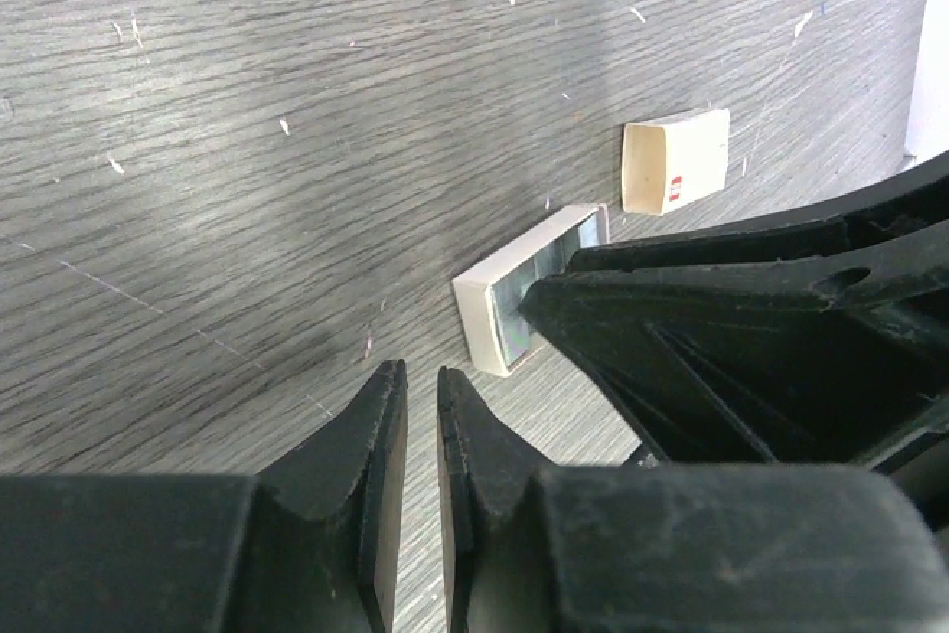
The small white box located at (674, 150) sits 12.7 centimetres from the gripper's fingertips.
